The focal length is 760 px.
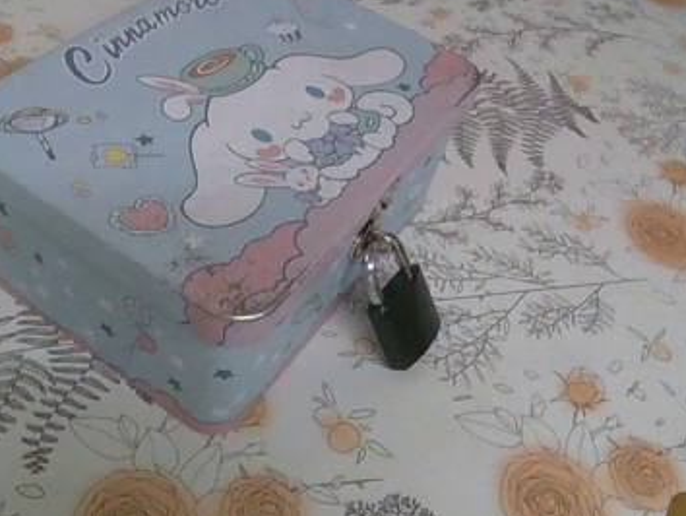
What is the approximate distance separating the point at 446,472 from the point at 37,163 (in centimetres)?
17.7

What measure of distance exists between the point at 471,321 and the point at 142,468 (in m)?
0.151

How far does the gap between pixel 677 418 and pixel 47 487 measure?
0.245 meters

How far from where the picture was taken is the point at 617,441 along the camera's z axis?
303mm

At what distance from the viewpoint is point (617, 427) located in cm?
30.8

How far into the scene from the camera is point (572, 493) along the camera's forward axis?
11.17 inches

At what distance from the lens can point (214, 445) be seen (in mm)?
263

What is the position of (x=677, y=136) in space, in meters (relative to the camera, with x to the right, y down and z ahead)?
(0.192, -0.070, 0.456)

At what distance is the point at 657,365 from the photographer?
0.335 m

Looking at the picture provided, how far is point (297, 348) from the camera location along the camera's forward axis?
287 mm

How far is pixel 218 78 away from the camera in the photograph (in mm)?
278

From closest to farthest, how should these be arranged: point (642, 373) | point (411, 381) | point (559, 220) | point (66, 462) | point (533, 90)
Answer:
1. point (66, 462)
2. point (411, 381)
3. point (642, 373)
4. point (559, 220)
5. point (533, 90)

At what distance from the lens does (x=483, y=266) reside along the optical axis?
1.151ft

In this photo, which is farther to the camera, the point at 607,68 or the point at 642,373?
the point at 607,68

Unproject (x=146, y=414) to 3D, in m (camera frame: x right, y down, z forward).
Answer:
(-0.070, 0.056, 0.264)

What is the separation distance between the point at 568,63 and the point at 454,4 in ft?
0.272

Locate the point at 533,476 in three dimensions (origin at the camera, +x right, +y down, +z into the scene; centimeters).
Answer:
(7.0, 8.0, 28.5)

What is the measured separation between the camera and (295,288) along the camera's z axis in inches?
8.74

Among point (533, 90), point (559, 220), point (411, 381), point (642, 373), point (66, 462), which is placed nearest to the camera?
point (66, 462)

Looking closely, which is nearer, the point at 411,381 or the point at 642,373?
the point at 411,381

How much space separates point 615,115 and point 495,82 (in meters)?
0.072

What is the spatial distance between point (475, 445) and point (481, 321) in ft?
0.198

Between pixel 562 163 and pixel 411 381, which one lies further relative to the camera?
pixel 562 163
